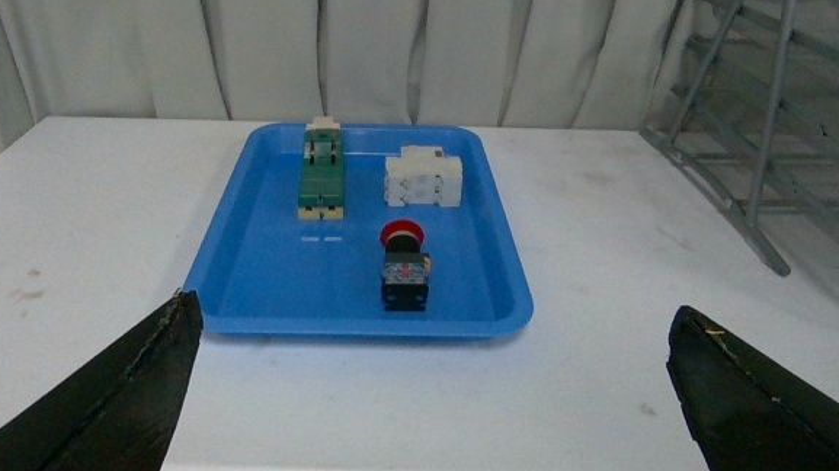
the blue tray near [272, 272] left/right from fingers	Left 94 mm.
forward reach from the jaw tips to the blue tray near [272, 272]	313 mm.
